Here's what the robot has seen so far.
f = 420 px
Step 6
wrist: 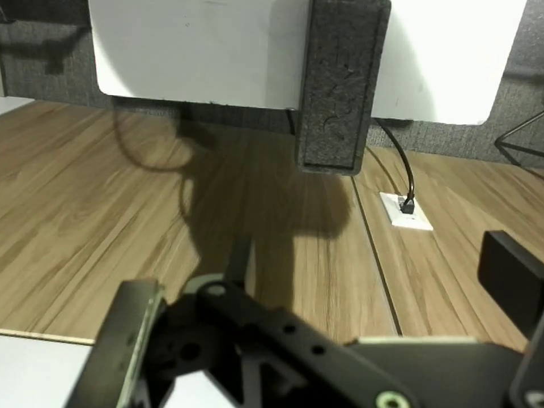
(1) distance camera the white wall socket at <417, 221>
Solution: 84.8 cm
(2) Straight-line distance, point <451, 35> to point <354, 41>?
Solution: 7.4 cm
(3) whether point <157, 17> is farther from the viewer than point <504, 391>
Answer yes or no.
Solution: Yes
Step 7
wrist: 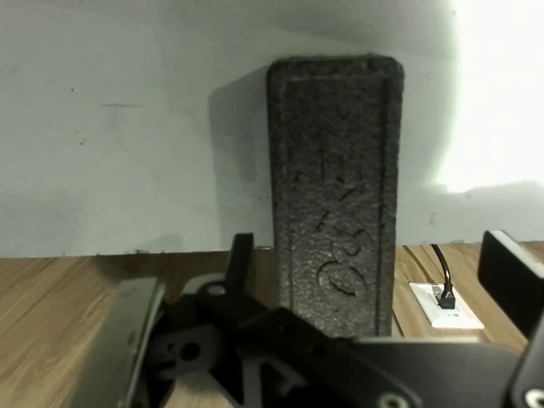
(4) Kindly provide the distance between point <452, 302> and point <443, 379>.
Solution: 71.6 cm
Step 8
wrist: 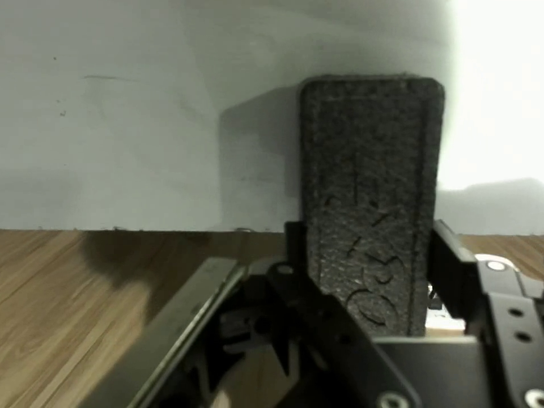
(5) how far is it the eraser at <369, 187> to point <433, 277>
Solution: 4.2 cm
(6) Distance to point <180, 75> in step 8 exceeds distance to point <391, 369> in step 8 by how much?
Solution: 9.9 cm
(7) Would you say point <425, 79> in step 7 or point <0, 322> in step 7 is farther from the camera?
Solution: Point <0, 322> in step 7
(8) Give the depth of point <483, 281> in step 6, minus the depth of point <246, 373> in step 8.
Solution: -40.2 cm
